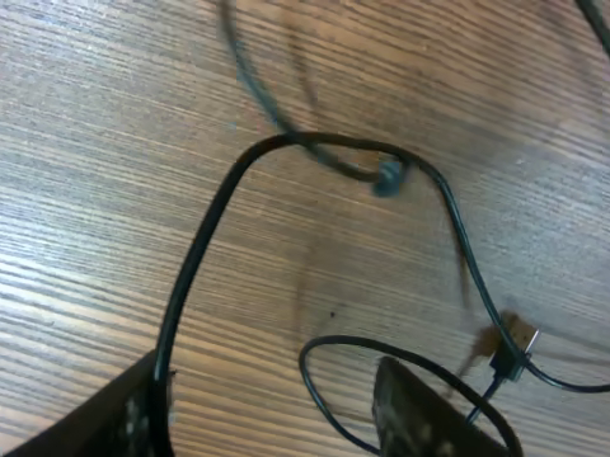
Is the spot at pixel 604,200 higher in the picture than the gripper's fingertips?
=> Yes
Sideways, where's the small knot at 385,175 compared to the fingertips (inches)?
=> Right by 1.8 inches
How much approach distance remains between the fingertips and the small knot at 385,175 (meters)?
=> ~0.095 meters
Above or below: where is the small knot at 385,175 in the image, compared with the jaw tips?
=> Above
